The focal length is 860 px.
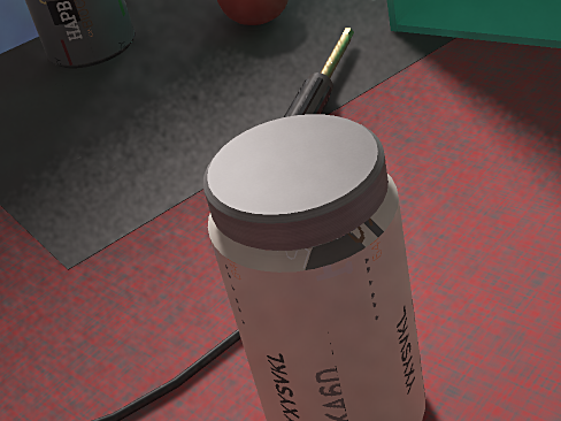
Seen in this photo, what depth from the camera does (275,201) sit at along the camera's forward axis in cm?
27.4

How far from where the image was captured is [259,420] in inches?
14.74

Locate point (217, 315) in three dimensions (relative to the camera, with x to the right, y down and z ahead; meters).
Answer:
(-0.031, 0.053, 0.432)

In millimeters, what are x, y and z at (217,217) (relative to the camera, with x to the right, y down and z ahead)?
(-21, 2, 284)

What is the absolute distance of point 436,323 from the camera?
0.399 meters

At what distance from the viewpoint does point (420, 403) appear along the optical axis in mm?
344

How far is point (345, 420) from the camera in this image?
320mm

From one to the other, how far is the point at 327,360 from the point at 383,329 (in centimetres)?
2.3

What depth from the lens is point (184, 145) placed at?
22.38 inches

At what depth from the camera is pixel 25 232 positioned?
0.523 meters

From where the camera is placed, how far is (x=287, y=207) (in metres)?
0.270

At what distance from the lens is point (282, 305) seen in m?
0.287

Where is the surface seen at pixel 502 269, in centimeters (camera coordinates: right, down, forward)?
(10.9, 2.9, 41.9)
